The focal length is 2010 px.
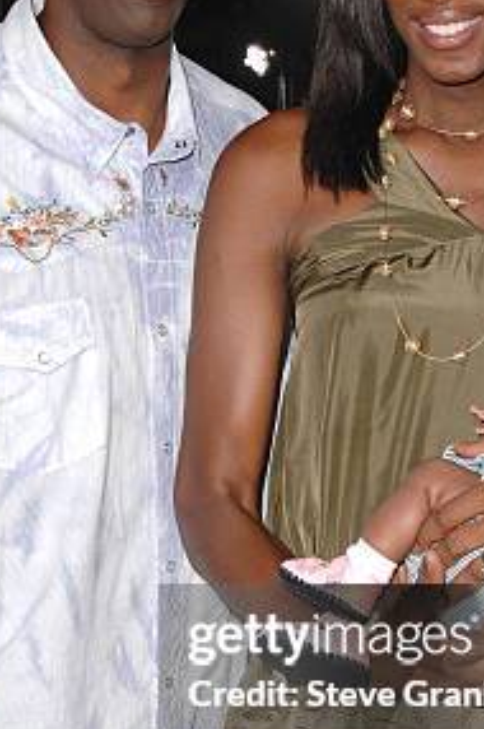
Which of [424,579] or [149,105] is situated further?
[149,105]

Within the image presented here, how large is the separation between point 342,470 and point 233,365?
0.59 feet

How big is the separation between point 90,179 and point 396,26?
0.44 m

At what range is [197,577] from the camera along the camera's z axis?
8.21 ft

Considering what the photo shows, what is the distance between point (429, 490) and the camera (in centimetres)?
224

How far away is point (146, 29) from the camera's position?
2.65 meters

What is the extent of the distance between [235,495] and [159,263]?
0.37m

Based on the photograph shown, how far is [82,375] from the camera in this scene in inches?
96.6

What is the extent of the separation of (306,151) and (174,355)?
313 mm

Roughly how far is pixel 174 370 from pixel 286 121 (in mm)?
341

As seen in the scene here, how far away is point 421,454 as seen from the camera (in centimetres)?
234

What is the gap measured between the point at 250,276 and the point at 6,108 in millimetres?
454

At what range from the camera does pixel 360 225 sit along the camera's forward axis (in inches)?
93.0

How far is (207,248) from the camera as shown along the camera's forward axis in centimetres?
237

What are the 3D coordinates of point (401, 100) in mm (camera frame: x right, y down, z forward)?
(198, -328, 2501)

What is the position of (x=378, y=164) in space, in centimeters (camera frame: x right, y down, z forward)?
(16, -24, 241)

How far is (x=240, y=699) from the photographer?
7.89ft

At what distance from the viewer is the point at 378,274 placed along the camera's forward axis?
2.34 m

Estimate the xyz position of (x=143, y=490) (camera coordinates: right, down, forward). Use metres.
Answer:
(-0.12, 0.16, 2.48)
